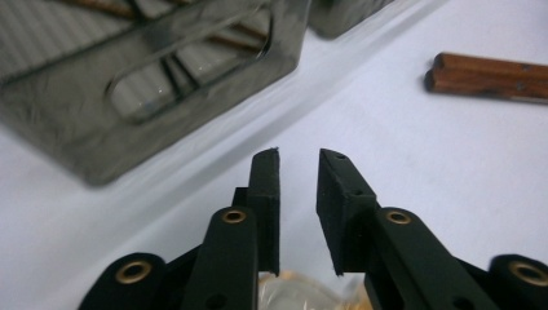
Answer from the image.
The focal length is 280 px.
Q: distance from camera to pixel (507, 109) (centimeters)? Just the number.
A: 19.3
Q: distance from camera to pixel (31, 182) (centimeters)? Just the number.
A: 14.7
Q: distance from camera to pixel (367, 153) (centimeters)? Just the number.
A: 16.9
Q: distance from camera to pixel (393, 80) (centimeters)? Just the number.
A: 19.8
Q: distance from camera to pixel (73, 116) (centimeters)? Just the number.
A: 10.3
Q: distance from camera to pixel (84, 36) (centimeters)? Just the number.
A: 19.5
